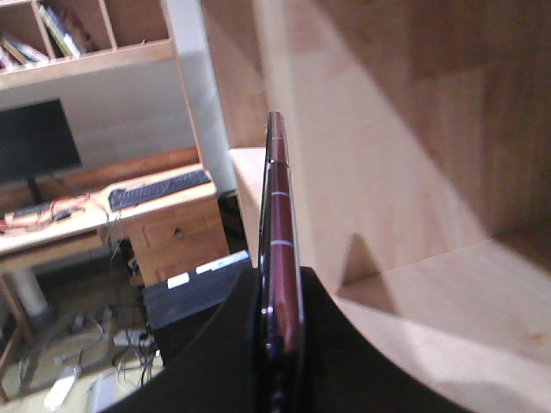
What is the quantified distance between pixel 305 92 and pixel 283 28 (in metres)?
0.051

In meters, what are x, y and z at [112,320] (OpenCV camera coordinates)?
(-0.882, 0.678, 2.300)

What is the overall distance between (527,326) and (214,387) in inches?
14.10

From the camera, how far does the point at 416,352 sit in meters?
0.342

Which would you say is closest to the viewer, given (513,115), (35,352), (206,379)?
(206,379)

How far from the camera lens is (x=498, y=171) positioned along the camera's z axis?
1.435 ft

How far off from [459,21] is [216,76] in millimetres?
582

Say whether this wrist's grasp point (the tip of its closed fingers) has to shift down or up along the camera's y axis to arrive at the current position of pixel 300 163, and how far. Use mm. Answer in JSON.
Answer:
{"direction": "up", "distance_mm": 56}

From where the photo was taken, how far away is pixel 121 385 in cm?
186.3

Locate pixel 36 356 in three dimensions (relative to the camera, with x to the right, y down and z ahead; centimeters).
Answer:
(-118.4, 80.1, 211.7)

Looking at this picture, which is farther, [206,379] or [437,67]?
[437,67]

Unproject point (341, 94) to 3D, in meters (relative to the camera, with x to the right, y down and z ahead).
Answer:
(0.053, -0.083, 0.354)

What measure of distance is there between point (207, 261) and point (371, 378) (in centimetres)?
188.9

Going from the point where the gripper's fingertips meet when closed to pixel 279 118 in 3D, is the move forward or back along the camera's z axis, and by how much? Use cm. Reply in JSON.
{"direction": "forward", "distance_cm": 8.0}

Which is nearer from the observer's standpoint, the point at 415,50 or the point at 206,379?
the point at 206,379

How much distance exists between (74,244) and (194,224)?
47.4cm

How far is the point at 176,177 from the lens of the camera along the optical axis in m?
1.971

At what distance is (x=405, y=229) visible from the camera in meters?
0.427

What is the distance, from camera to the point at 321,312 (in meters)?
0.091

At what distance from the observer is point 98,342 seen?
2147mm

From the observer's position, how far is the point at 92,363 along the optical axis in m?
2.017

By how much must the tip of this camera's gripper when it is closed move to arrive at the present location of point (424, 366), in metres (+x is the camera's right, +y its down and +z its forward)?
(0.111, 0.101, 0.207)

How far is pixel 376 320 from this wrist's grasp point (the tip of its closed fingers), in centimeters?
28.9

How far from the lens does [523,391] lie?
29.2 cm

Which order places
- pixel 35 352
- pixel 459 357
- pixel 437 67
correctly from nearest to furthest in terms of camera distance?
pixel 459 357, pixel 437 67, pixel 35 352

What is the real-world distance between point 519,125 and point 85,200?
6.276 feet

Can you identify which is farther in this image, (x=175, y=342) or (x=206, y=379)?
(x=175, y=342)
